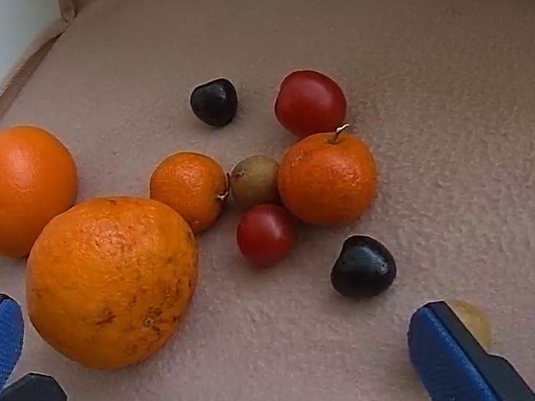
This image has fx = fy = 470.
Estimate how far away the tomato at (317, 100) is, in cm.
22.2
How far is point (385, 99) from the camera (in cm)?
21.8
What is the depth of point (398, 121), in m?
0.208
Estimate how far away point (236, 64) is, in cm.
27.4
